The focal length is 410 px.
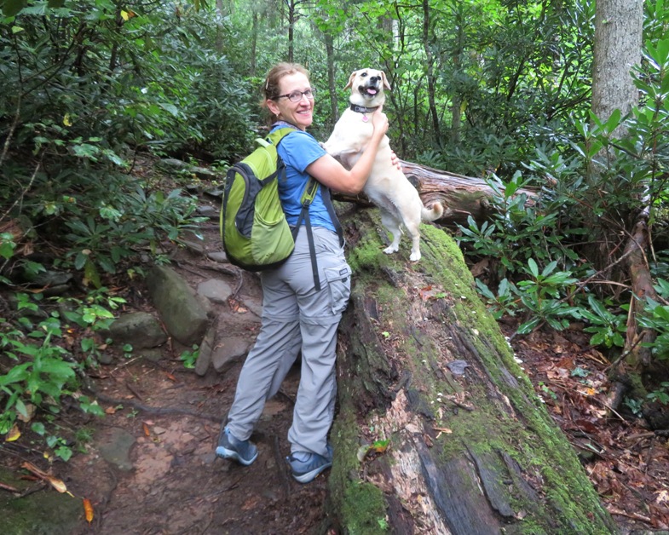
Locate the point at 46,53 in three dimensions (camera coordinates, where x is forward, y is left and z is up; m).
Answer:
(3.02, 2.12, 1.58)

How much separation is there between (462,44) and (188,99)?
4.96 meters

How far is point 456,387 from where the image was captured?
2.18 meters

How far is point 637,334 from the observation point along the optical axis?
3479mm

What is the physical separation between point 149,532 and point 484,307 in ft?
8.86

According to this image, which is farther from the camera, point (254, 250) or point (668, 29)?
point (668, 29)

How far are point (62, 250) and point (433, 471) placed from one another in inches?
136

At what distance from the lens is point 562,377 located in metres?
3.58

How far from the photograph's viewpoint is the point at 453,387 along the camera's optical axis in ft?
7.16

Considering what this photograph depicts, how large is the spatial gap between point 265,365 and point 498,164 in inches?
220

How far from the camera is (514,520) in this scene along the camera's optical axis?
5.06 feet

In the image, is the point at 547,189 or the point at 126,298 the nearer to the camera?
the point at 126,298

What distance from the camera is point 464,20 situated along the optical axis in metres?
7.32

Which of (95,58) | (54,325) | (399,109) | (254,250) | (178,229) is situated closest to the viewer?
(254,250)

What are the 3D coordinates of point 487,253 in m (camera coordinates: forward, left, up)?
(4.62, -1.72, 0.16)

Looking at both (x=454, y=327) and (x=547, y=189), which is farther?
(x=547, y=189)

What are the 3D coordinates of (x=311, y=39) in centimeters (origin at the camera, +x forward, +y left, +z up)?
(1484, 83, 825)

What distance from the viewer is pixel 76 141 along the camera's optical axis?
295 cm

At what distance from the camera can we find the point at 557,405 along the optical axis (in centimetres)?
328

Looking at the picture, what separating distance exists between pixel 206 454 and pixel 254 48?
1131cm

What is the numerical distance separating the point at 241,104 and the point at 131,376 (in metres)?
6.50

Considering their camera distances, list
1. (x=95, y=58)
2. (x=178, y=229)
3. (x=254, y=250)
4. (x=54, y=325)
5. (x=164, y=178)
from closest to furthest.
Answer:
(x=254, y=250), (x=54, y=325), (x=95, y=58), (x=178, y=229), (x=164, y=178)

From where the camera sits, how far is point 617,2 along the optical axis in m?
4.23
